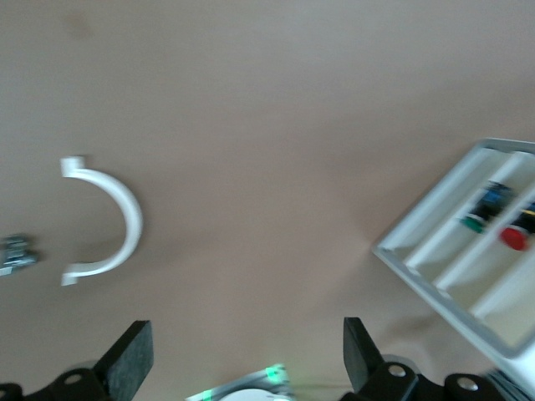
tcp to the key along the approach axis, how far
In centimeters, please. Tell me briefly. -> I can't see the key here.
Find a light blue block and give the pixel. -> I don't see any light blue block in this image.
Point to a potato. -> I'd need a view that shows the potato, and this one doesn't.
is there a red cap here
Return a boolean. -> true
